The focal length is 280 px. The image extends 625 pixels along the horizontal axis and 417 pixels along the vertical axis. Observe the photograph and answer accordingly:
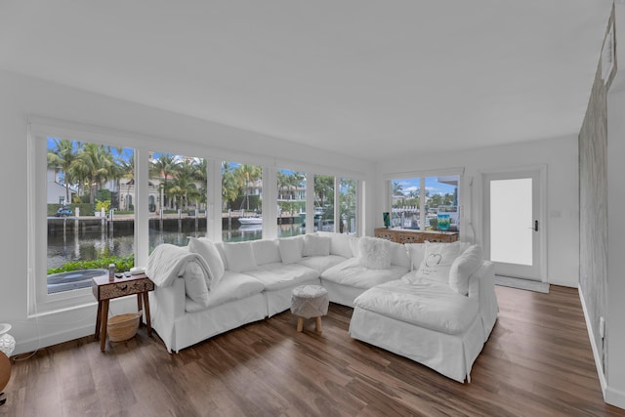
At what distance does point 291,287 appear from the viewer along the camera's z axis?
3.44 m

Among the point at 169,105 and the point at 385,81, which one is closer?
the point at 385,81

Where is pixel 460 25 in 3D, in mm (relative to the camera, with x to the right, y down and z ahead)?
(921, -1137, 1734)

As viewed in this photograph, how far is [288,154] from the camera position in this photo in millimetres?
4734

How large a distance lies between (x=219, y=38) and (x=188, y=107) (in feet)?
4.96

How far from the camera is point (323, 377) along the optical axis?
2.09 metres

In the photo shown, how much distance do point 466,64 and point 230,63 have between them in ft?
6.10

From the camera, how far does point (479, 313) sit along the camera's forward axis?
8.11 ft

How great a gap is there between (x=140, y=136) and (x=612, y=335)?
14.5ft

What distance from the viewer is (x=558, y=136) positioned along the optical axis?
4.33 m

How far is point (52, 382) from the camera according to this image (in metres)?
2.05

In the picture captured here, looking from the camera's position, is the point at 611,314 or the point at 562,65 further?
the point at 562,65

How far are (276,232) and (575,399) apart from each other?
3.72m

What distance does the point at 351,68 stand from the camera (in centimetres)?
227

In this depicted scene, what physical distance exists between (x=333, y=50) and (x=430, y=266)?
2372 mm

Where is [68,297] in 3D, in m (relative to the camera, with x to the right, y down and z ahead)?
(-2.39, 0.87, 2.74)

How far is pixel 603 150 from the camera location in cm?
201

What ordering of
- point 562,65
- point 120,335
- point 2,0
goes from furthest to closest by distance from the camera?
point 120,335 > point 562,65 > point 2,0

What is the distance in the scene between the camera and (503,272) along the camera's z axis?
16.4 ft

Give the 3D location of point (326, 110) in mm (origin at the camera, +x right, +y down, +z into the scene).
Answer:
(165, -1140, 3252)

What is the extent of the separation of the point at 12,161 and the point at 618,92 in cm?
455

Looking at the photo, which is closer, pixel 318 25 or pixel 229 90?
pixel 318 25

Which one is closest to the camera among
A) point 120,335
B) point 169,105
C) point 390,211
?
point 120,335
